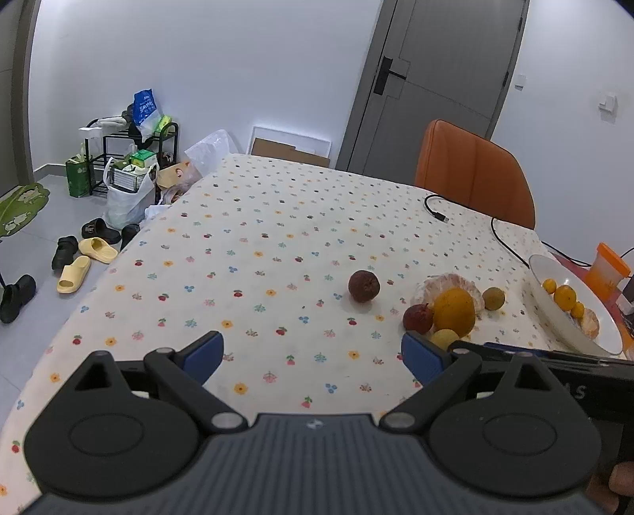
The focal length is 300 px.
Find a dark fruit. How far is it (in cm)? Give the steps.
Position in the image: (363, 286)
Edges: (357, 270), (369, 301)
Size in the image = sqrt((369 - 357)**2 + (301 - 270)**2) = 33 px
Real size ~ 2.7 cm
Depth = focal length * real size / size in the image = 300 * 2.7 / 33 = 24.5 cm
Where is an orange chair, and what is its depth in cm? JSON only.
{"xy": [471, 174], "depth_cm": 65.7}
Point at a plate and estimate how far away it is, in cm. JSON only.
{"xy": [554, 309], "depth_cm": 24.7}
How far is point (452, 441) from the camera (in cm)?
4.9
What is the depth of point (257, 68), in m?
1.322
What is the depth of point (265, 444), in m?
0.051
